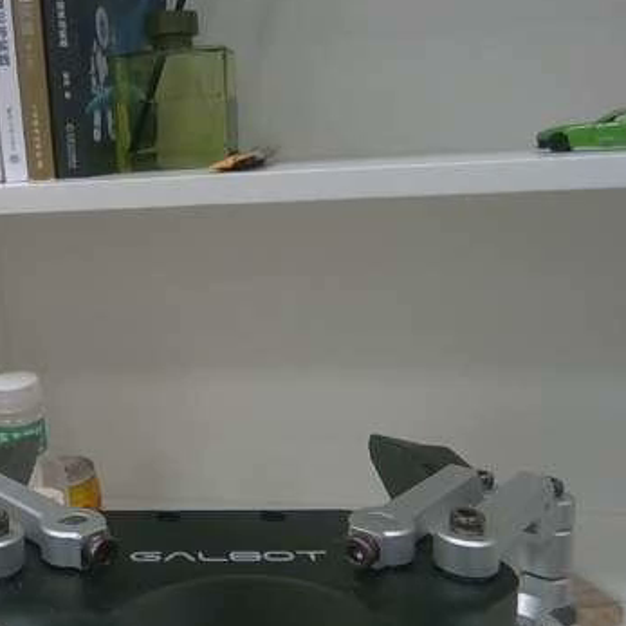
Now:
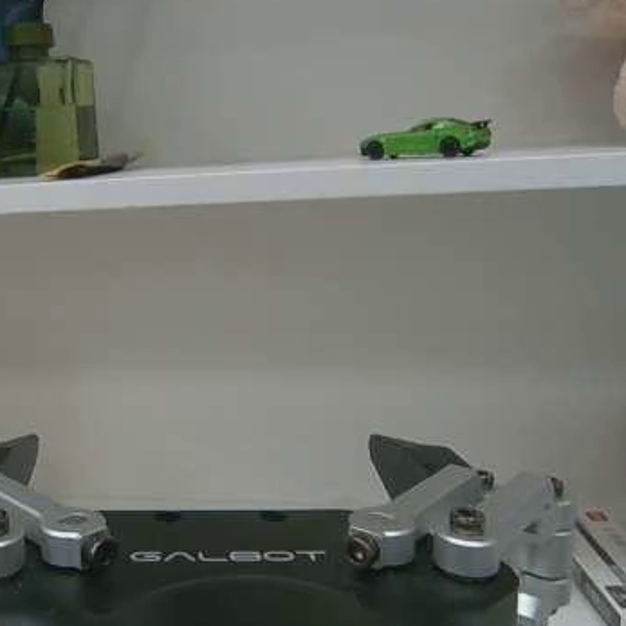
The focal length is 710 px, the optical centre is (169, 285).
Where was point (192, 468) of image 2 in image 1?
[305, 471]
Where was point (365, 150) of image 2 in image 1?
[545, 142]
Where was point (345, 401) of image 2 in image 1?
[470, 403]
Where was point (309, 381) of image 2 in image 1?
[432, 382]
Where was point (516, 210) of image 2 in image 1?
out of view
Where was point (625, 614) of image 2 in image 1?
out of view
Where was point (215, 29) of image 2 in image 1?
[347, 20]
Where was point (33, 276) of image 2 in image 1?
[145, 274]
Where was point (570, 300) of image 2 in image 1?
out of view
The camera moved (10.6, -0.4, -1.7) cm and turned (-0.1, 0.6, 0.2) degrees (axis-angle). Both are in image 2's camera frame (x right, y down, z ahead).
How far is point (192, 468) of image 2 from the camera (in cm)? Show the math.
Same point in image 1: (305, 471)
Lens distortion: small
Without the rotation = (305, 471) rotated by (0.1, -0.6, -0.2) degrees = (298, 469)
Disparity in x = 298 - 192 = 106 px
Pixels from centre = 298 - 169 = 129 px
Depth = (focal length * move right - pixels from centre * move ahead) / disparity = (710 * 10.6 - 129 * (-1.7)) / 106 = (7526 - (-219.3)) / 106 = 7745.3 / 106 = 73.1 cm
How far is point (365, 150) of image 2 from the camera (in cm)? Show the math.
Same point in image 1: (545, 142)
Lens distortion: small
Without the rotation = (545, 142) rotated by (0.1, -0.6, -0.2) degrees = (535, 140)
Disparity in x = 535 - 365 = 170 px
Pixels from centre = 535 - 169 = 366 px
Depth = (focal length * move right - pixels from centre * move ahead) / disparity = (710 * 10.6 - 366 * (-1.7)) / 170 = (7526 - (-622.2)) / 170 = 8148.2 / 170 = 47.9 cm
